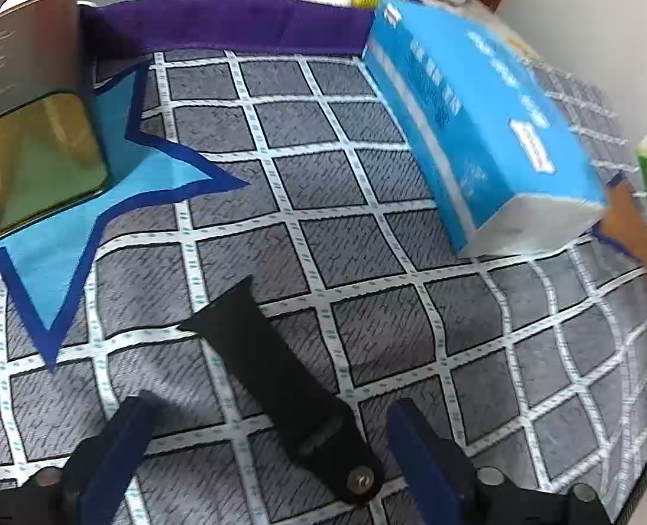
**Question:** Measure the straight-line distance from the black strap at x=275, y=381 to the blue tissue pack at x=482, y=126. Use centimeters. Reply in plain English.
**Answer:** It's about 13.1 cm.

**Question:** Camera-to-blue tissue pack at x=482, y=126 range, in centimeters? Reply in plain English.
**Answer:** It's roughly 13.5 cm from the lens.

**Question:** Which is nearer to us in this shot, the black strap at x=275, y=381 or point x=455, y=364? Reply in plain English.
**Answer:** The black strap at x=275, y=381 is closest.

